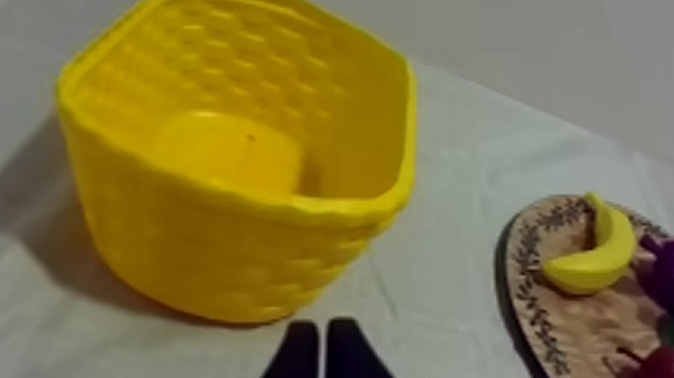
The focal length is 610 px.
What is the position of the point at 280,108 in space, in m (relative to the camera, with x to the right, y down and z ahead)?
(-0.046, -0.065, 0.482)

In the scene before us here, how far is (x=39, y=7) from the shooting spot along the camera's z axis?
562 mm

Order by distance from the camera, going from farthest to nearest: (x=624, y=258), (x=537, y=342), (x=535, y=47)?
(x=535, y=47), (x=624, y=258), (x=537, y=342)

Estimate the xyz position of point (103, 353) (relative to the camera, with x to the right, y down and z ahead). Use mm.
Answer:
(-123, 87, 295)

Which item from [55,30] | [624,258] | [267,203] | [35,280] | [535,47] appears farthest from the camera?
[535,47]

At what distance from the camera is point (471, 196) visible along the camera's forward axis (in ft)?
1.703

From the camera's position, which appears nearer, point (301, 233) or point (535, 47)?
point (301, 233)

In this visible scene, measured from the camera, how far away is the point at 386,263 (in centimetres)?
42.3

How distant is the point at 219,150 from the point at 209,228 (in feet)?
0.619

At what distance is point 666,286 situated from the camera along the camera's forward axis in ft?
1.515

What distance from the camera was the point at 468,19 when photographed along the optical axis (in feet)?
2.259

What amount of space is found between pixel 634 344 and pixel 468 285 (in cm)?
14.7

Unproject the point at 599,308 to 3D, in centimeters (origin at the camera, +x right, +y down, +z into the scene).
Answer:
(21.0, 9.4, 44.2)

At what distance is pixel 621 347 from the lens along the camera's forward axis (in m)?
0.414

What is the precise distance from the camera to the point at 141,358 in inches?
11.81

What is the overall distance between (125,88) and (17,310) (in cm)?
16.2

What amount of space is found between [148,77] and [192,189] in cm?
18.7

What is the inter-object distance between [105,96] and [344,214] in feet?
0.591

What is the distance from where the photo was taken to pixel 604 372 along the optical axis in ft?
1.268

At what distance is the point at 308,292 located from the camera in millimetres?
327

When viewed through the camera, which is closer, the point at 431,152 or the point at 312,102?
the point at 312,102

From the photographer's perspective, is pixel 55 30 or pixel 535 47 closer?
pixel 55 30

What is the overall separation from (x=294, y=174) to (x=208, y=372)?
0.191 metres
